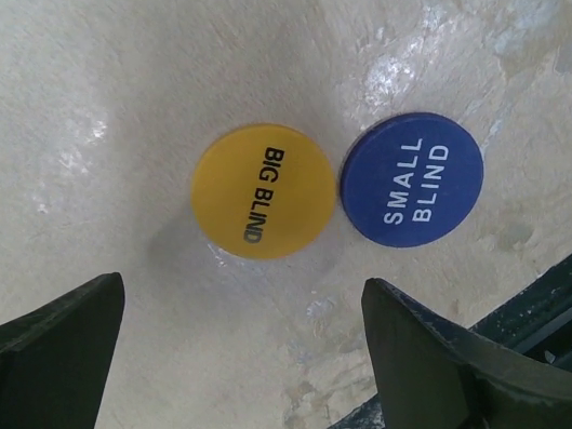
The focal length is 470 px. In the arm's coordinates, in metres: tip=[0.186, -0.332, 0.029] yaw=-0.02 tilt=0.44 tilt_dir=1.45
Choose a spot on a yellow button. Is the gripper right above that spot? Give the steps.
Yellow button: at (264, 191)
Going straight down, the gripper lands at: (241, 259)
Gap right in the picture ≈ 0.007 m
Gap up in the picture ≈ 0.025 m
Picture right, in the arm's axes = (cos(yaw), sin(yaw)) = (cos(-0.02), sin(-0.02)) = (1.000, -0.020)
Picture up, in the arm's axes = (-sin(yaw), cos(yaw)) = (0.020, 1.000)
Move = gap right × picture right + gap up × picture up = 0.007 × (1.000, -0.020) + 0.025 × (0.020, 1.000) = (0.007, 0.025) m
New position = tip + move = (0.186, -0.332) + (0.007, 0.025) = (0.193, -0.307) m
Distance to move = √(0.007² + 0.025²) = 0.026 m
Lined up (within 0.02 m)? 0.026 ≥ 0.02, so no
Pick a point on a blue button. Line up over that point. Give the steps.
Blue button: at (412, 179)
Going straight down, the gripper lands at: (241, 259)
Gap right in the picture ≈ 0.056 m
Gap up in the picture ≈ 0.029 m
Picture right, in the arm's axes = (cos(yaw), sin(yaw)) = (cos(-0.02), sin(-0.02)) = (1.000, -0.020)
Picture up, in the arm's axes = (-sin(yaw), cos(yaw)) = (0.020, 1.000)
Move = gap right × picture right + gap up × picture up = 0.056 × (1.000, -0.020) + 0.029 × (0.020, 1.000) = (0.057, 0.028) m
New position = tip + move = (0.186, -0.332) + (0.057, 0.028) = (0.243, -0.304) m
Distance to move = √(0.057² + 0.028²) = 0.064 m
Lined up already (within 0.02 m)? 0.064 ≥ 0.02, so no
